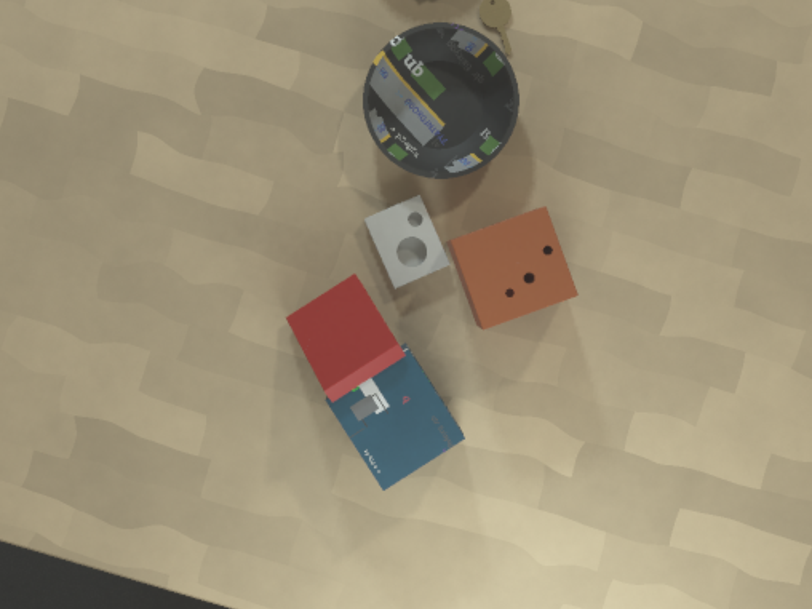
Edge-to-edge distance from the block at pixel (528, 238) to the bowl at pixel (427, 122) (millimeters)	45 mm
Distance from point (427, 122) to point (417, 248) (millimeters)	105 mm
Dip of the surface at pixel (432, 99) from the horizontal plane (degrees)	0°
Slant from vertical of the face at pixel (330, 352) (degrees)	42°
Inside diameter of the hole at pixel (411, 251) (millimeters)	25 mm
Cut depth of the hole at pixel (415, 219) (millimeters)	7 mm
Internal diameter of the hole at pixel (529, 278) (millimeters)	9 mm
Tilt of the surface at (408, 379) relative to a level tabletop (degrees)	0°
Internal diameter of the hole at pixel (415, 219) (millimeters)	12 mm
